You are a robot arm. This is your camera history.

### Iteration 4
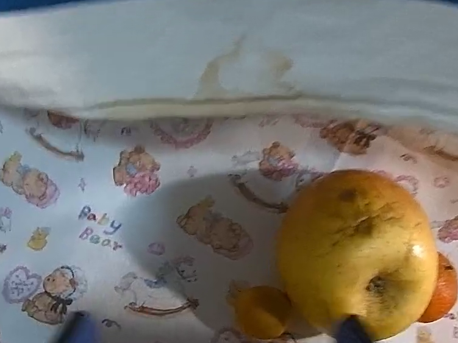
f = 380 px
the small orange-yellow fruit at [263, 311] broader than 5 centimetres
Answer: no

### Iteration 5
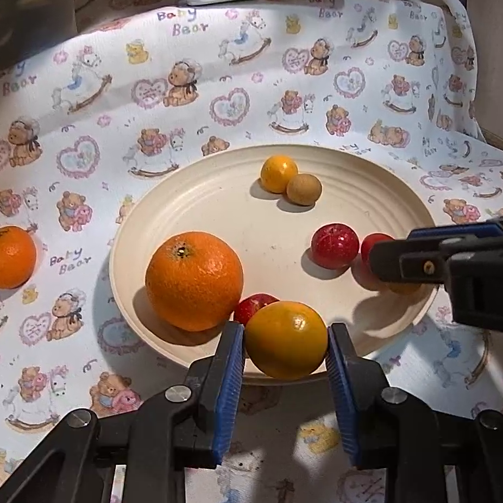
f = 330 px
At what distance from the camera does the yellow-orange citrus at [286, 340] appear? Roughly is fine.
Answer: The yellow-orange citrus at [286, 340] lies at roughly 11 centimetres from the camera.
